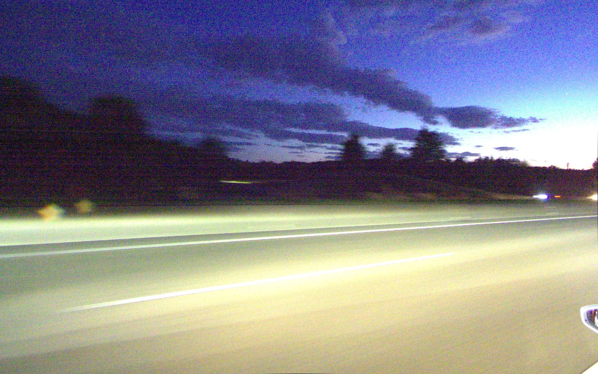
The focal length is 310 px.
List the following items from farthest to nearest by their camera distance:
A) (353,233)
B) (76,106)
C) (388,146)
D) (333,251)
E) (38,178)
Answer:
(388,146)
(76,106)
(38,178)
(353,233)
(333,251)

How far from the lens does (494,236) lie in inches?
393

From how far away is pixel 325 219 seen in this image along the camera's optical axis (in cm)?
1141

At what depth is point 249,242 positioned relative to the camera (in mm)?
7974

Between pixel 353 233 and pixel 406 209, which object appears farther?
pixel 406 209

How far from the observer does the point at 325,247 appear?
7.51m

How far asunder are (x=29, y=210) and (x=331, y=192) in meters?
31.9

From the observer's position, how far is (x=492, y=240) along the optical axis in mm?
9232

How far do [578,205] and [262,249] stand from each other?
1094 inches

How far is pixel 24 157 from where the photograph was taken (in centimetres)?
2806

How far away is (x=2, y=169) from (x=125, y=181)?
9621 mm

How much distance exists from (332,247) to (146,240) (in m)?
4.70

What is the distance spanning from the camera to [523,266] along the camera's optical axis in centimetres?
611

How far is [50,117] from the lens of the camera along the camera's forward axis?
3453cm

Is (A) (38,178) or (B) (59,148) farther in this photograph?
(B) (59,148)

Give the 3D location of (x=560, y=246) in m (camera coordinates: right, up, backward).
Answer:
(7.10, -1.50, -8.40)

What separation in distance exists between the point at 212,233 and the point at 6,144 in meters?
30.1

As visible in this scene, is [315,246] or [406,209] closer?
[315,246]

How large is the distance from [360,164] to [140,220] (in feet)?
150

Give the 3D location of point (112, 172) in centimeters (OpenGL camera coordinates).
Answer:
(-2035, 176, -3302)

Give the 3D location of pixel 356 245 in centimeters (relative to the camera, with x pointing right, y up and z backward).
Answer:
(143, -139, -790)

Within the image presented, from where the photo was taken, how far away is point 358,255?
6705mm

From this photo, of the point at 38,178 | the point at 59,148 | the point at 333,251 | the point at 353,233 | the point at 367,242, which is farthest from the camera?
the point at 59,148
